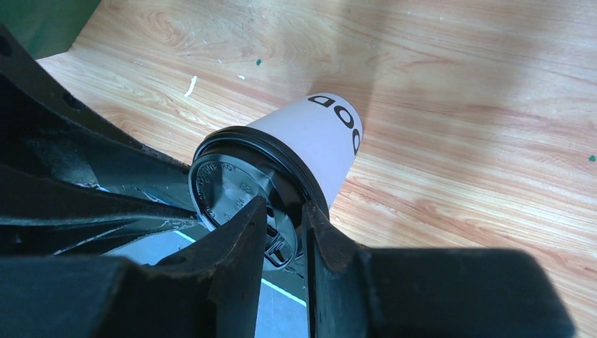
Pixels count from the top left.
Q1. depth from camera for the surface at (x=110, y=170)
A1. The range from the camera to the surface at (x=110, y=170) is 16.7 cm.

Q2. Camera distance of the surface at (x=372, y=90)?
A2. Relative to the camera, the surface at (x=372, y=90) sits at a depth of 21.9 cm.

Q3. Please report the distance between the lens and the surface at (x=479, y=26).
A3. From the lens, the surface at (x=479, y=26) is about 17.0 cm away.

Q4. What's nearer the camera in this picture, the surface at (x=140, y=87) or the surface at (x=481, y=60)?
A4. Looking at the surface at (x=140, y=87) and the surface at (x=481, y=60), the camera sits closer to the surface at (x=481, y=60).

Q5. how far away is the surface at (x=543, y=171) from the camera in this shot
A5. The photo places the surface at (x=543, y=171) at a depth of 19.1 cm.

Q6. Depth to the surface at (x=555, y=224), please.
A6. In camera coordinates, the surface at (x=555, y=224) has a depth of 20.4 cm.

